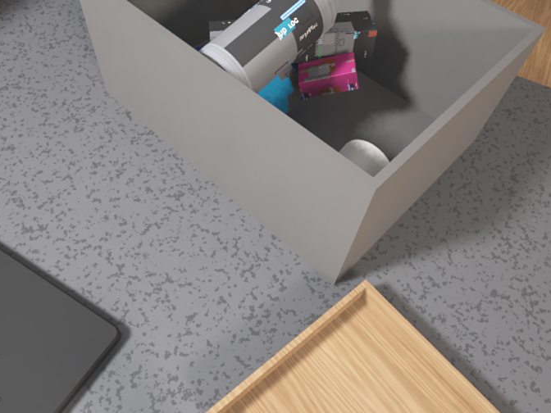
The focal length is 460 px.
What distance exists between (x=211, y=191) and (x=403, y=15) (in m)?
0.323

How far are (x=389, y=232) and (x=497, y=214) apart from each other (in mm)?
139

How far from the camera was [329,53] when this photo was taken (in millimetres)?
545

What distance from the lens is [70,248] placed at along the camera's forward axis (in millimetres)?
480

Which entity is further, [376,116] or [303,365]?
[376,116]

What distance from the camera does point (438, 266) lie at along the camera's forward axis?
50.4 centimetres

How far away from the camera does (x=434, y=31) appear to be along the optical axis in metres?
0.556

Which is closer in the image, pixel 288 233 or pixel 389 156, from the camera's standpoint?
pixel 288 233

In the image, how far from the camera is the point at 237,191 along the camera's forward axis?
1.675 ft

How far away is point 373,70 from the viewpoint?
2.152 feet

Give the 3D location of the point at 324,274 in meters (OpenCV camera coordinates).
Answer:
(0.051, 0.071, 0.480)

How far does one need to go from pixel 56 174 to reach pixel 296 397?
1.204 ft

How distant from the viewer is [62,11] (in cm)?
70.7

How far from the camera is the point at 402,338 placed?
17.65 inches

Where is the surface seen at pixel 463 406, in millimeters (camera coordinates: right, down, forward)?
(171, 182, 420)

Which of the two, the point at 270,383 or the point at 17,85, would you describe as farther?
the point at 17,85

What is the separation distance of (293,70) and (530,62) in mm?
2080

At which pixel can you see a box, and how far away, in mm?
(328, 75), 523 mm
